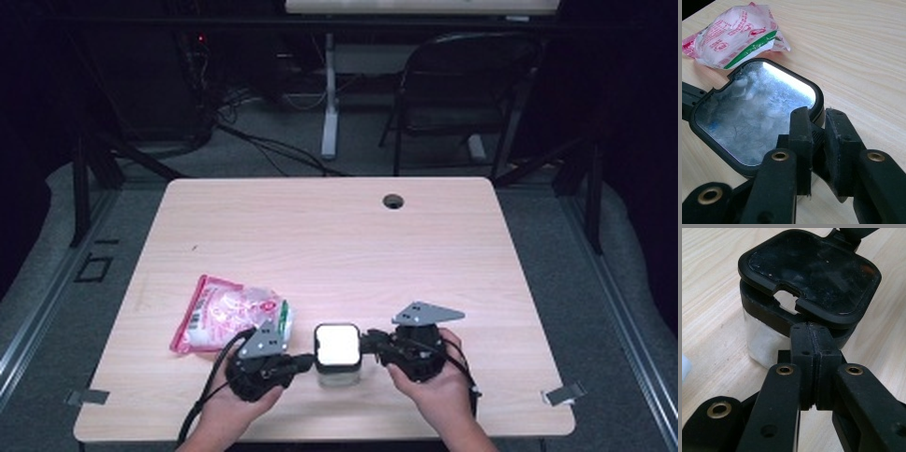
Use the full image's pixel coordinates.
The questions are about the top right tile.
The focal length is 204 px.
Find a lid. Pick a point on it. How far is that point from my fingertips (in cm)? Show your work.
Where the fingertips would meet: at (815, 123), depth ≈ 11.2 cm
Lid: at (756, 112), depth ≈ 13.8 cm
Forward = object depth - fingertip depth = 13.8 - 11.2 = 2.6 cm
Right of the fingertips ≈ -3.8 cm
Down from the fingertips ≈ -0.6 cm
Straight-line distance = √(forward² + right² + down²) = √(2.6² + (-3.8)² + (-0.6)²) = 4.6 cm
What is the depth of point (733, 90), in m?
0.147
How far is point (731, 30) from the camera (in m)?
0.285
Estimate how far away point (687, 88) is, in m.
0.153
